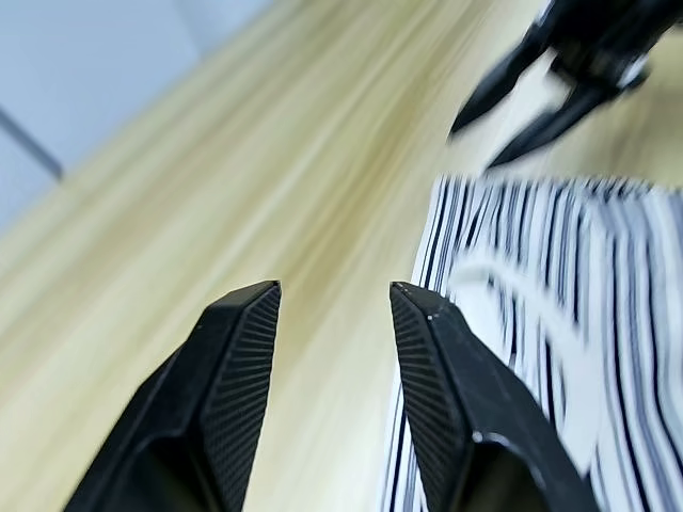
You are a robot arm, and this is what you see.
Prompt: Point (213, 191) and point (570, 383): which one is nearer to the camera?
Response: Point (570, 383) sits closer.

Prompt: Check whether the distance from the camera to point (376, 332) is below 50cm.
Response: yes

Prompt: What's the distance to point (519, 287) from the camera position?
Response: 22cm or so.

